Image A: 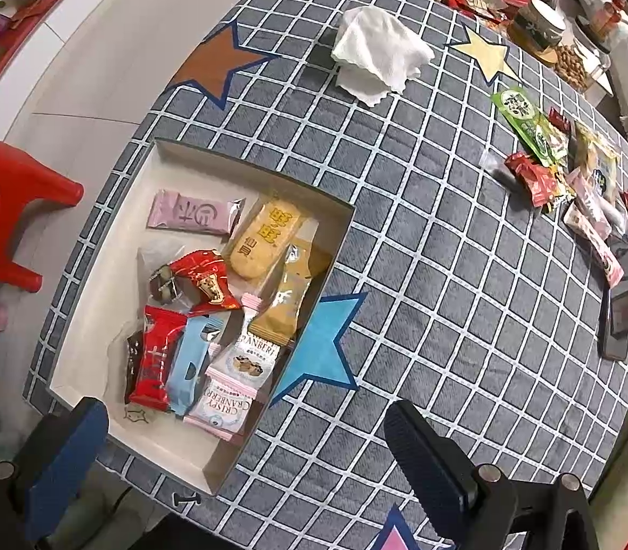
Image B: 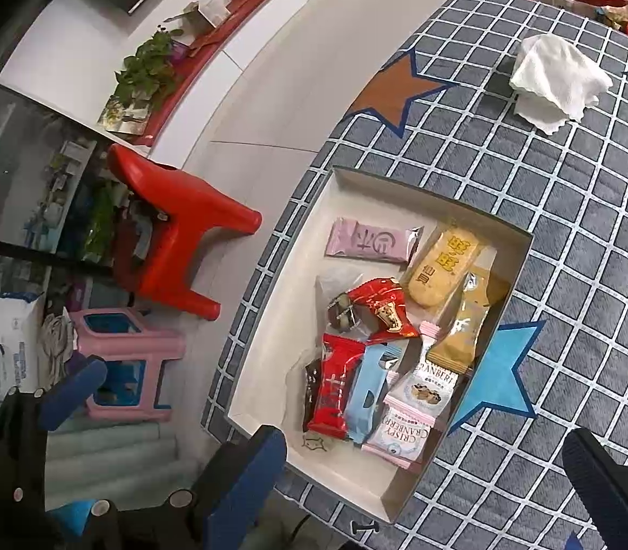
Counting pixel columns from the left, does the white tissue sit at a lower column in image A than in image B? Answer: Yes.
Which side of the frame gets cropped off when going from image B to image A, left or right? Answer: Left.
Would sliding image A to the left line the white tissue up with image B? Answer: No.
